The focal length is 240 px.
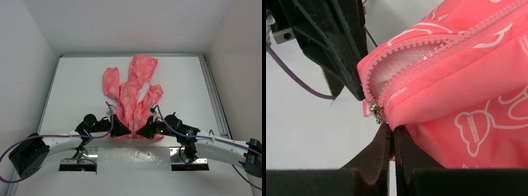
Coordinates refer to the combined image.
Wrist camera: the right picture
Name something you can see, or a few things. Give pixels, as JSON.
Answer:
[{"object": "small metal zipper fitting", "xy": [376, 111]}]

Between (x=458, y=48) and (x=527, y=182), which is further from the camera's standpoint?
(x=458, y=48)

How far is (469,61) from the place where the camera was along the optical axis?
0.136 meters

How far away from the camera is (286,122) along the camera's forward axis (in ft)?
1.713

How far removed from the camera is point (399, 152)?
0.314 feet

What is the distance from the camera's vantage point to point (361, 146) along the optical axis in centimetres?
36.2

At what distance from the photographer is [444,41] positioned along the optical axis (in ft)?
0.440

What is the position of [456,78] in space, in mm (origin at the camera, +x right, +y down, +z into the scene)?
(34, -11, 137)

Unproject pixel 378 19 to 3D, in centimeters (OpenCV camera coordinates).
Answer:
(-3.1, -13.3, 40.4)

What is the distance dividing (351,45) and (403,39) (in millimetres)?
44

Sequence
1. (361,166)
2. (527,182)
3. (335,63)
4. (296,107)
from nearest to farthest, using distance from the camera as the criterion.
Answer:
1. (527,182)
2. (361,166)
3. (335,63)
4. (296,107)

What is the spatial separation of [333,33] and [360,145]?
23.6 centimetres

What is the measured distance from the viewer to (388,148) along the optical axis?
0.337ft

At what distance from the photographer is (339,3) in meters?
0.154

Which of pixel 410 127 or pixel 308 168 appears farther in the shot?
pixel 308 168

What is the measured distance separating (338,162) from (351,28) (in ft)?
0.917

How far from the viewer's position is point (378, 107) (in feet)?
0.483

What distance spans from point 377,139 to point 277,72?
1.912 ft
